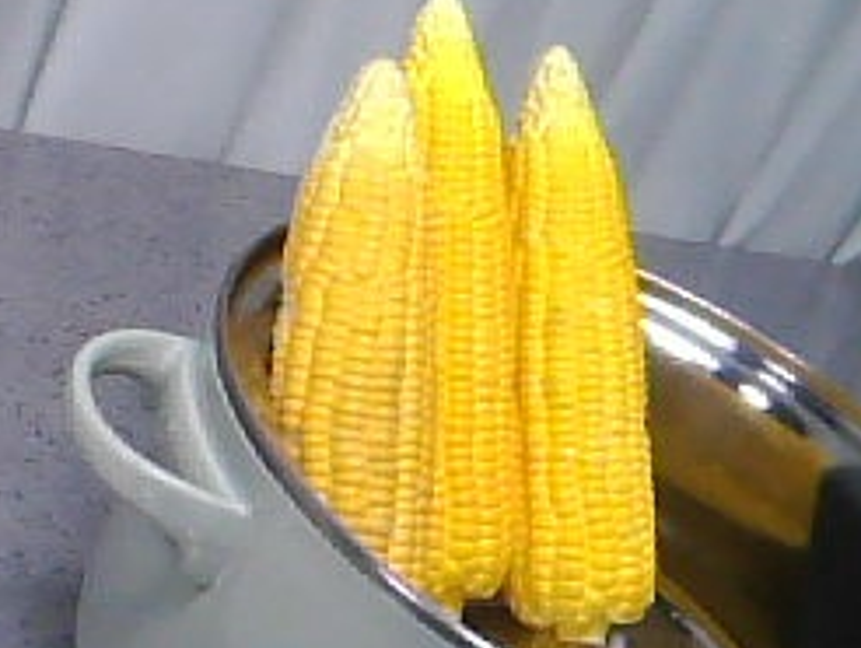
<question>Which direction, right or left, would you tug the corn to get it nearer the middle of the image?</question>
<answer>left</answer>
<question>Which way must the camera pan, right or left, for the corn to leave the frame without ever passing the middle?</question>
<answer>left</answer>
